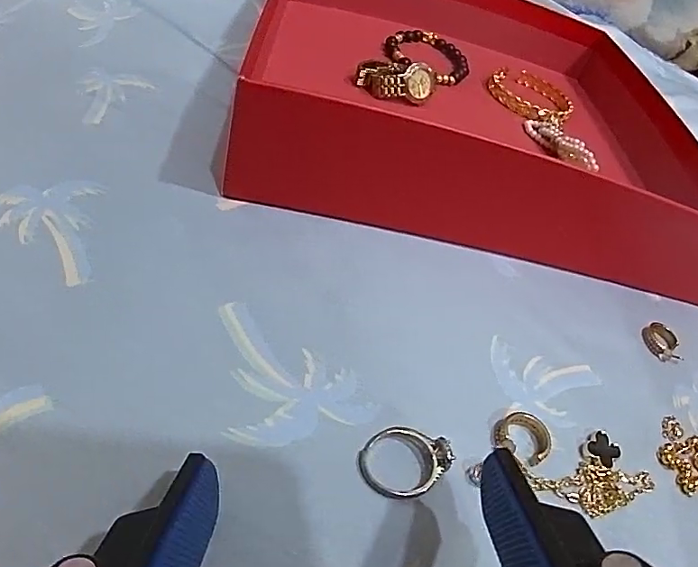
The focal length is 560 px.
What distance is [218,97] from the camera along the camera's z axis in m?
0.246

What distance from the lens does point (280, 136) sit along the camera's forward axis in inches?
7.04

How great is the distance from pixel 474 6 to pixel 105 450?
0.371 m

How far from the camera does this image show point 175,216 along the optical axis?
18.3 cm

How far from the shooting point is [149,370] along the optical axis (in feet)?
0.457

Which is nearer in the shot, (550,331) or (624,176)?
(550,331)

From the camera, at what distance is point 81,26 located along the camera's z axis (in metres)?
0.265

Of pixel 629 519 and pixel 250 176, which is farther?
pixel 250 176

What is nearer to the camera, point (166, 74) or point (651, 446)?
point (651, 446)

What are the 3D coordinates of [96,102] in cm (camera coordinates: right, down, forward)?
(-11.3, -8.2, 22.1)

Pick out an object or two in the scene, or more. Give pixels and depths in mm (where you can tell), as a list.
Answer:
- gold watch [402, 82]: 276 mm
- gold chain bracelet [531, 93]
- silver ring [402, 462]
- red tray [436, 199]: 197 mm
- dark bead bracelet [440, 44]
- clover necklace [603, 474]

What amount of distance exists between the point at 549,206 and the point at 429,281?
55 millimetres

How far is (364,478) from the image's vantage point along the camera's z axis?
13.4 cm

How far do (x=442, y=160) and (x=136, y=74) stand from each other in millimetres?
160

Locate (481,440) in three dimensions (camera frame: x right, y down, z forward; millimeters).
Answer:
(38, 45, 152)

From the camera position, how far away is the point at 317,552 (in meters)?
0.117

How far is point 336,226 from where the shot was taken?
0.202 metres

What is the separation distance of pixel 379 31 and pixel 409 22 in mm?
35
